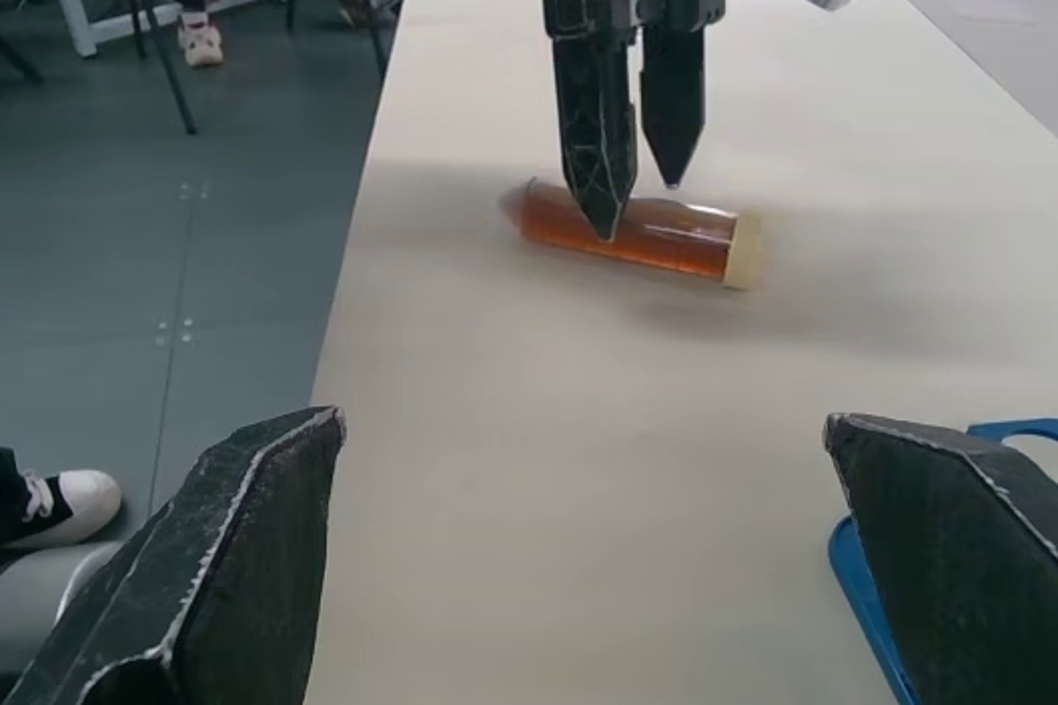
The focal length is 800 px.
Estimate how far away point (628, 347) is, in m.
0.288
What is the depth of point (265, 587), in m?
0.071
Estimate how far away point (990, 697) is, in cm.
6.9
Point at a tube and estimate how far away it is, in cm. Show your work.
Pixel: (690, 241)
Endpoints: (507, 214), (761, 253)
Span in the image = √((761 - 507)² + (253 - 214)²) = 257 px
Physical span ≈ 10.2 cm
Depth = focal length · physical span / span in the image = 800 · 10.2 / 257 = 31.8 cm
